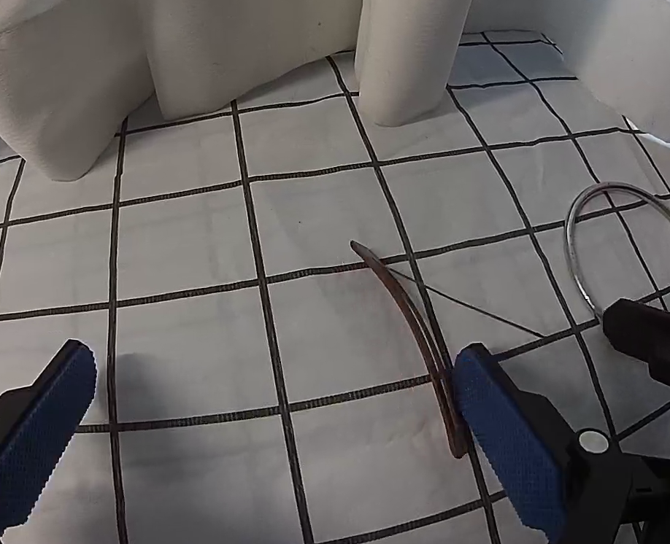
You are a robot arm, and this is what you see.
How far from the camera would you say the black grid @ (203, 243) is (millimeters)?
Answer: About 138 mm from the camera.
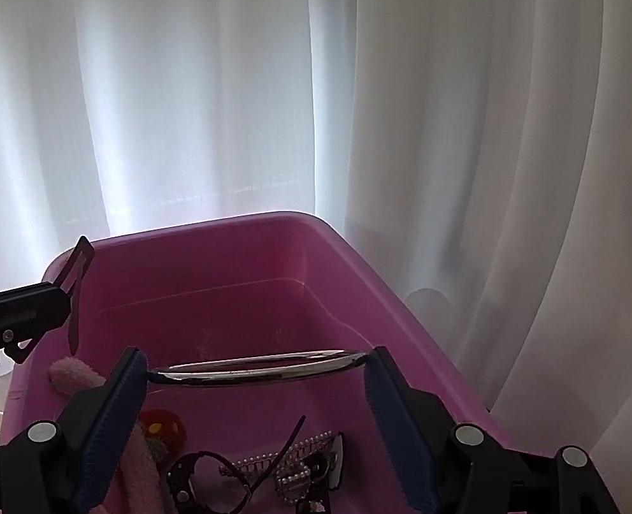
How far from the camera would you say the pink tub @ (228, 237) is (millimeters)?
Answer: About 363 mm from the camera.
